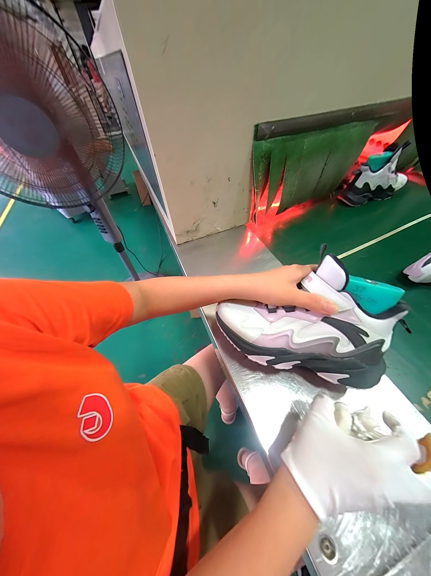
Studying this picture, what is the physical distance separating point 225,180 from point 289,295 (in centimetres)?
34.4

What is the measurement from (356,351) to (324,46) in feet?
1.66

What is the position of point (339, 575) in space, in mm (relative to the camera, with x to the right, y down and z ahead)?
(130, 301, 194)

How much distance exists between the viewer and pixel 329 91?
1.383ft

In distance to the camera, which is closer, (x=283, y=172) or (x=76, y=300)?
(x=76, y=300)

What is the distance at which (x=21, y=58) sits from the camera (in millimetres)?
486

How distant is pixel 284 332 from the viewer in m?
0.27

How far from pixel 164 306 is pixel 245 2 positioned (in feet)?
1.10

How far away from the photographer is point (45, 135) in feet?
1.86

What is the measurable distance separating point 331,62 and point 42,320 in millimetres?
639

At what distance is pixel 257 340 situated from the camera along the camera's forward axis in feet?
0.89

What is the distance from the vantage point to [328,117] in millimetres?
443

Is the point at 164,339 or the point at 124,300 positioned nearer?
the point at 124,300

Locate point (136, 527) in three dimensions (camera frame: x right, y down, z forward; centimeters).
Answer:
(-7.7, 23.0, 17.8)

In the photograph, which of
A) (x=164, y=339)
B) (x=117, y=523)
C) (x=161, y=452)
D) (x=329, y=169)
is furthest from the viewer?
(x=164, y=339)

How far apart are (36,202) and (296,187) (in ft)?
2.90

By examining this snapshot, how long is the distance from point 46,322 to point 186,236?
395mm

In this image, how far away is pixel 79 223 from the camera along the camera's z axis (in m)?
1.97

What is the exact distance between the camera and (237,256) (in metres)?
0.54

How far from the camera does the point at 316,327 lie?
0.26m

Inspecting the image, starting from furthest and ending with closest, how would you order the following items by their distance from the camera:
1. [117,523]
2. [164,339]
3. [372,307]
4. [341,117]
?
[164,339] → [341,117] → [372,307] → [117,523]

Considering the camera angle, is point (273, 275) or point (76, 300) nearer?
point (76, 300)

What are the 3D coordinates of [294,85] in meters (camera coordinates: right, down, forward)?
(0.150, -0.384, 0.351)
